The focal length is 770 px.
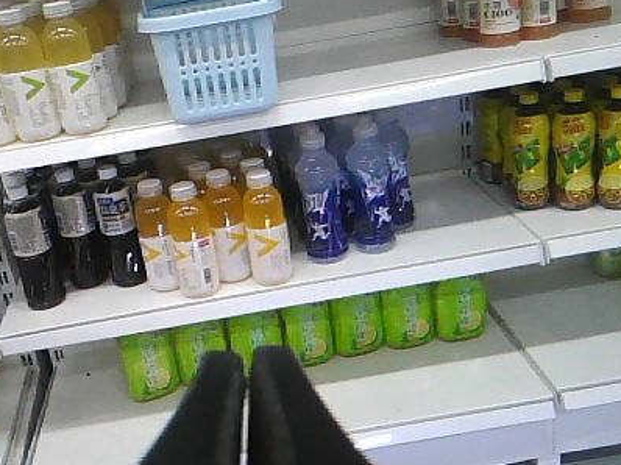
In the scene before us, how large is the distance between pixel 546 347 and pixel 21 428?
3.168 feet

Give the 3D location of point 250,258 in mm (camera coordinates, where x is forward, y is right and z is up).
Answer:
(1238, -97, -43)

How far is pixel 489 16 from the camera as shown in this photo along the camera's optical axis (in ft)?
4.08

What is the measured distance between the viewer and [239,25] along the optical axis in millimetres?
1021

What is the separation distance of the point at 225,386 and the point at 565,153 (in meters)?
1.31

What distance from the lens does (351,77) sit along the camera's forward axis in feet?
3.97

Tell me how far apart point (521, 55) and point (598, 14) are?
23.6 centimetres

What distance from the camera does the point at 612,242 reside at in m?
1.29

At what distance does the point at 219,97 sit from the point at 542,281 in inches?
35.35

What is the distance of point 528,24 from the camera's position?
1.26 meters

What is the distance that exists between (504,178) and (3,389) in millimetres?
1048

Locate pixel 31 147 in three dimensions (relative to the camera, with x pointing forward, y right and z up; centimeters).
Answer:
(107.5, -39.9, 12.1)

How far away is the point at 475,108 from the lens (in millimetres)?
1527

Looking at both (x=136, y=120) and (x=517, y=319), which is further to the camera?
(x=517, y=319)

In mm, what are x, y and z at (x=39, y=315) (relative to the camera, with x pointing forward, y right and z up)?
(1236, -443, -138)

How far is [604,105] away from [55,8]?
877 mm

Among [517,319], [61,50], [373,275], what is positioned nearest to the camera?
[61,50]

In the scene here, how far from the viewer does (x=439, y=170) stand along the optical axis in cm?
159.5

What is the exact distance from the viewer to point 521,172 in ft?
4.49

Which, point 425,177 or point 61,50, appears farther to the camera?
point 425,177

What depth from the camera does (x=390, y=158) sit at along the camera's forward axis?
4.323 ft

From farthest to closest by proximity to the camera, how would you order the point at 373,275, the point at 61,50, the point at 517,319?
the point at 517,319 → the point at 373,275 → the point at 61,50

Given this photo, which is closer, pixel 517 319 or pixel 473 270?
pixel 473 270
